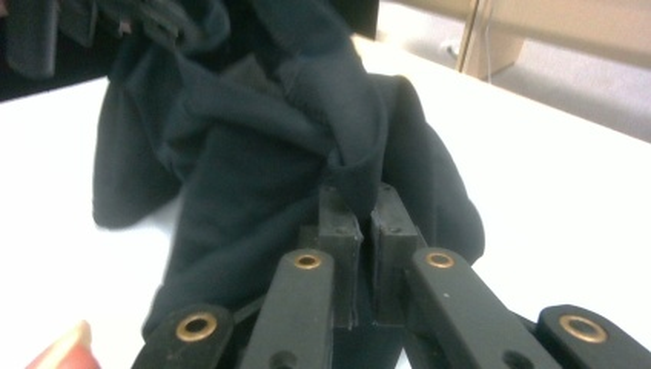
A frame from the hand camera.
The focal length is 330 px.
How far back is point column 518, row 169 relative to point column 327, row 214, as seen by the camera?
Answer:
Approximately 8.1 inches.
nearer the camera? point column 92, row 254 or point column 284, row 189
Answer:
Point column 284, row 189.
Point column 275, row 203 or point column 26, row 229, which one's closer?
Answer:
Point column 275, row 203.
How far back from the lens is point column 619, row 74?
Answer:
Approximately 67.2 inches.
